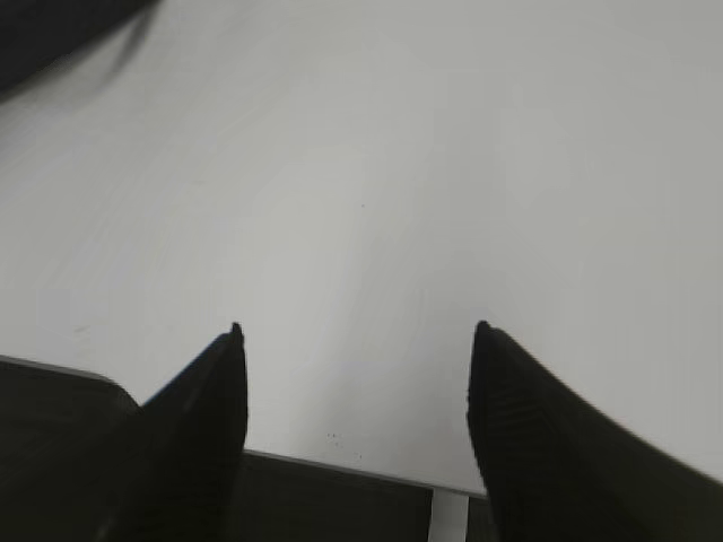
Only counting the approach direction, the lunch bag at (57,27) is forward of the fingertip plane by 353 mm.
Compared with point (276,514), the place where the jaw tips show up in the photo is higher.
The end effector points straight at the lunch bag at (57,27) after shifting 217 mm to the left and 52 mm up.
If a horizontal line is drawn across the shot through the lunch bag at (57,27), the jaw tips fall below it.
